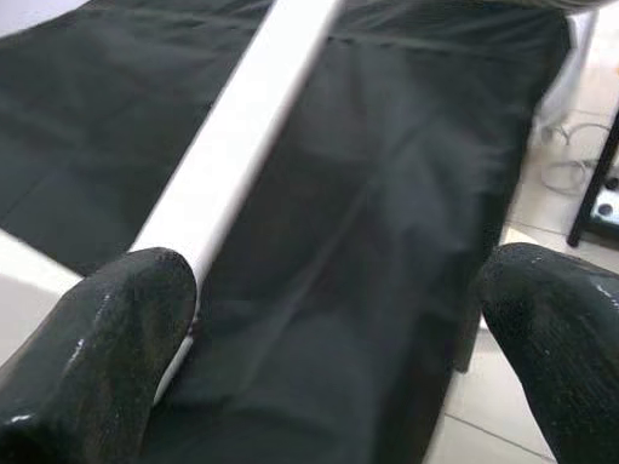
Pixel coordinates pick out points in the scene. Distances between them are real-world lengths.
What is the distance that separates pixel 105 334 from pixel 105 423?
0.46 inches

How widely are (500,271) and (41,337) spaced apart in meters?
0.08

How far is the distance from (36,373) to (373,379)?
217 mm

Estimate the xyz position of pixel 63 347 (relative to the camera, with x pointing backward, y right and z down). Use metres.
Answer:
(-0.061, -0.032, 0.015)

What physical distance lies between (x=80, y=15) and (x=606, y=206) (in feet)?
3.52

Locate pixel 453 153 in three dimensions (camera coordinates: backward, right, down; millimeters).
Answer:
(-368, 108, -59)

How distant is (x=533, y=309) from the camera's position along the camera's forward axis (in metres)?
0.08

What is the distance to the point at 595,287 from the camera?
0.236 feet

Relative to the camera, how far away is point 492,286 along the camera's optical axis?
3.90 inches

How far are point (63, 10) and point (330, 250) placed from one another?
2.022 feet

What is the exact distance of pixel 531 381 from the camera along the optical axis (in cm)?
8.3

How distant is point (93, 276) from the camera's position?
78 millimetres

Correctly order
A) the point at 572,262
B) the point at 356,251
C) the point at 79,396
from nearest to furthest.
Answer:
the point at 79,396 < the point at 572,262 < the point at 356,251

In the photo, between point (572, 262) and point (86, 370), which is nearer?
point (86, 370)

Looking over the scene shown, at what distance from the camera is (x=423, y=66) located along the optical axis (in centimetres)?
45.5

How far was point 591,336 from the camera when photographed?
0.07 meters

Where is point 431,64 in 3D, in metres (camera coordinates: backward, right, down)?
(-0.455, 0.113, -0.155)

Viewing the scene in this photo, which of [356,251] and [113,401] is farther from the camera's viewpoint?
[356,251]

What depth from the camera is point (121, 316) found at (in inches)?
2.72

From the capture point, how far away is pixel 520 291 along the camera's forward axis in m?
0.09

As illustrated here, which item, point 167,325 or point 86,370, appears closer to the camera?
point 86,370

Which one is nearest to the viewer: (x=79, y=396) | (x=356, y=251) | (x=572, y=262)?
(x=79, y=396)

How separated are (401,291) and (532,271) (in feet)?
0.68
